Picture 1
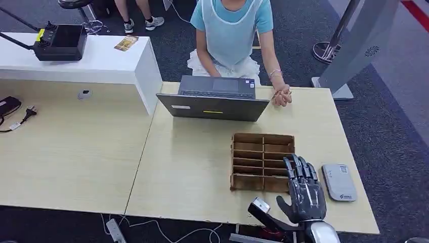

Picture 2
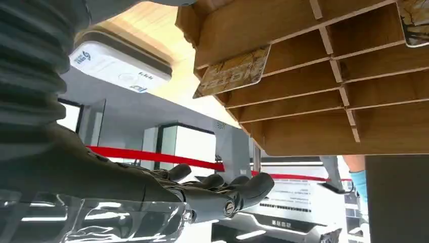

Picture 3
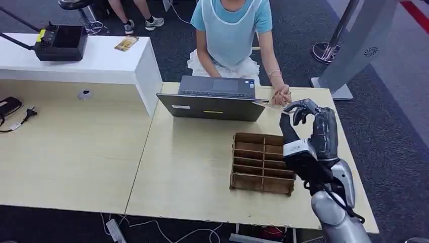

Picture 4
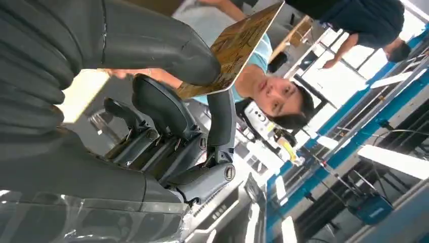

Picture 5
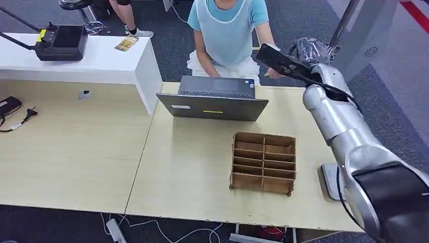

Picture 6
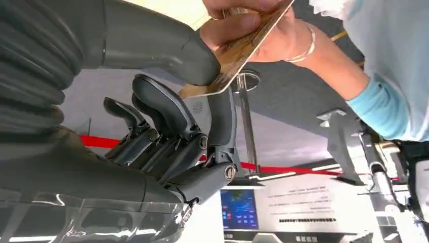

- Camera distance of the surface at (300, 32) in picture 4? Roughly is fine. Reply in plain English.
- The distance between the lens and the surface at (300, 32) in picture 4 is 245cm.
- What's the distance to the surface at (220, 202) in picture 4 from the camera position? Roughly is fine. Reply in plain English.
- The camera sees the surface at (220, 202) in picture 4 at a depth of 767cm.
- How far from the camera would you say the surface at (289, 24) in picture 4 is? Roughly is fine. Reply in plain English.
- As far as I can tell, the surface at (289, 24) in picture 4 is 248cm from the camera.
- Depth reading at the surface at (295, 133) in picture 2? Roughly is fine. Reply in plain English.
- The surface at (295, 133) in picture 2 is at a depth of 24cm.
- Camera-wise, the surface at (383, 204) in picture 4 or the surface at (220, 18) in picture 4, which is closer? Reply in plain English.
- In the comparison between the surface at (383, 204) in picture 4 and the surface at (220, 18) in picture 4, the closer to the camera is the surface at (220, 18) in picture 4.
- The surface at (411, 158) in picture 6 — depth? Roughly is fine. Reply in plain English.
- The depth of the surface at (411, 158) in picture 6 is 143cm.
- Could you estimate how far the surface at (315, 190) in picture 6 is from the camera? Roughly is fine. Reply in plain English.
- The depth of the surface at (315, 190) in picture 6 is 675cm.
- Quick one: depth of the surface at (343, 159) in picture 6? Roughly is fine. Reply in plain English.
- Relative to the camera, the surface at (343, 159) in picture 6 sits at a depth of 280cm.
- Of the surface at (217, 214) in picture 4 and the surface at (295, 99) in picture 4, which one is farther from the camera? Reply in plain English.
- As for the surface at (295, 99) in picture 4 and the surface at (217, 214) in picture 4, the farther away is the surface at (217, 214) in picture 4.
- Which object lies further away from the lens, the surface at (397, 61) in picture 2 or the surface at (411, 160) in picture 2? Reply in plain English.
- Out of the surface at (397, 61) in picture 2 and the surface at (411, 160) in picture 2, the one further from the camera is the surface at (411, 160) in picture 2.
